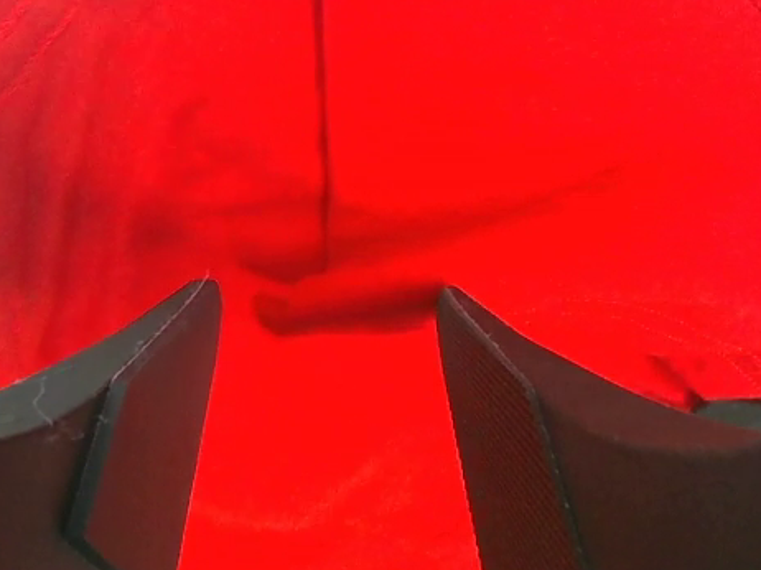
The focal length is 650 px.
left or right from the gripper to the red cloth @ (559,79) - right
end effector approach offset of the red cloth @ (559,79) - 2.0 in
